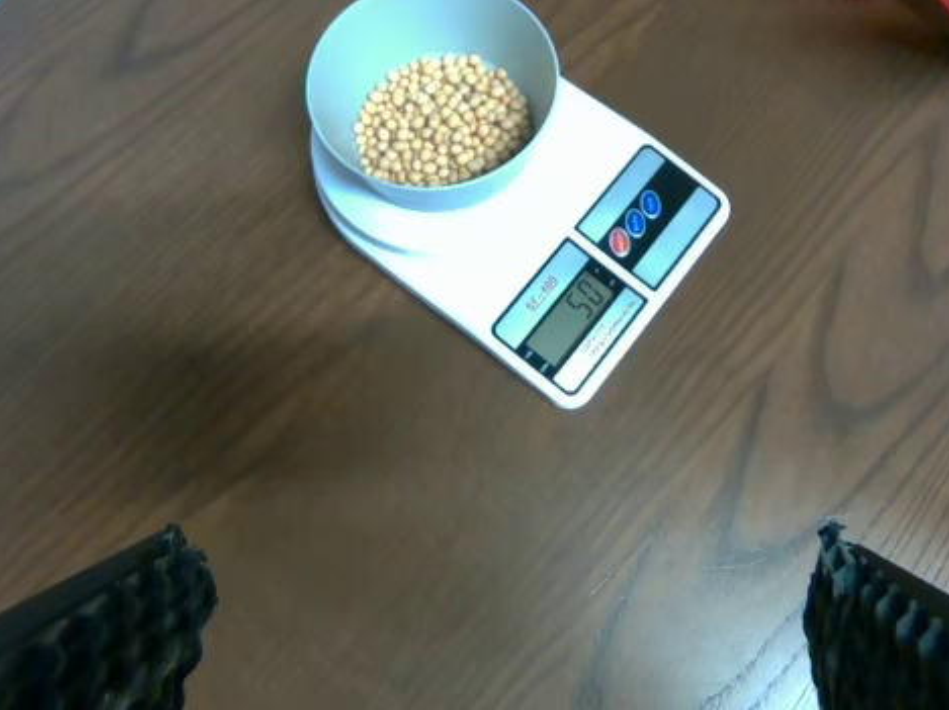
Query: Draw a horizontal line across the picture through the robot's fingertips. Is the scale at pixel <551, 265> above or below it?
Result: above
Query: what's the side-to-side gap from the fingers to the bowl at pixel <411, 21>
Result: 5.2 centimetres left
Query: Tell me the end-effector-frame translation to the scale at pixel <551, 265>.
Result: 2.0 centimetres right, then 4.3 centimetres down, then 26.1 centimetres forward
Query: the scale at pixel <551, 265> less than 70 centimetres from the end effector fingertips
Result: yes
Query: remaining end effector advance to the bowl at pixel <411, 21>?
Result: 30.7 centimetres
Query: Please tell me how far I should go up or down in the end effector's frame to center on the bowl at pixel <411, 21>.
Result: 7.5 centimetres up
